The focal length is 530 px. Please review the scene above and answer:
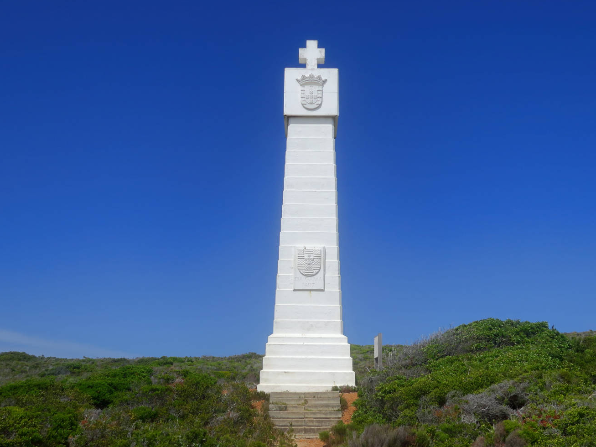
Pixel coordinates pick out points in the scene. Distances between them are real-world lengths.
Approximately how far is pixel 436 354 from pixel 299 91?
30.6ft

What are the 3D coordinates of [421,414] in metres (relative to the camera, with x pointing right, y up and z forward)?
(2.17, -3.37, 9.16)

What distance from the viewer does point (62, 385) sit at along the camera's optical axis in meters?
13.5

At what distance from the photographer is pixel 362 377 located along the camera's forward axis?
14522 mm

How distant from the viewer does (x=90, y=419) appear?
9.01 metres

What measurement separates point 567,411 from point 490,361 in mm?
6066

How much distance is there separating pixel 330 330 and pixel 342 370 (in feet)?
3.84

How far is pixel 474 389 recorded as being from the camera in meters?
10.0

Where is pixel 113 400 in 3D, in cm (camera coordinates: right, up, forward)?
(-409, -394, 1170)

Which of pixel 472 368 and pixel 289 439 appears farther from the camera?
pixel 472 368

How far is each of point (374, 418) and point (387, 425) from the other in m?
0.90

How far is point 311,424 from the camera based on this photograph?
37.8ft

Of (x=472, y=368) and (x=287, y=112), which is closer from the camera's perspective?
(x=472, y=368)

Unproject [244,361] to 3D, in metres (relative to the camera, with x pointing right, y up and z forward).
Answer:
(-2.58, -6.69, 25.50)

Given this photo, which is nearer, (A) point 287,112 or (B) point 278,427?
(B) point 278,427

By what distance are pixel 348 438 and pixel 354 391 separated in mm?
4166

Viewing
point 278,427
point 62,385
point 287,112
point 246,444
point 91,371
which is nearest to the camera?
point 246,444

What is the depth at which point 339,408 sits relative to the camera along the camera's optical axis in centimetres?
1220

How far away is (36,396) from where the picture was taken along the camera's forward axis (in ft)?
32.6

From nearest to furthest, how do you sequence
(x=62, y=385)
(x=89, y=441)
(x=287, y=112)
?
(x=89, y=441) → (x=62, y=385) → (x=287, y=112)

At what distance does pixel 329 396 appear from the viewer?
42.4ft

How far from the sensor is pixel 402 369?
1548 centimetres

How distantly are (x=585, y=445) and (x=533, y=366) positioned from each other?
17.0ft
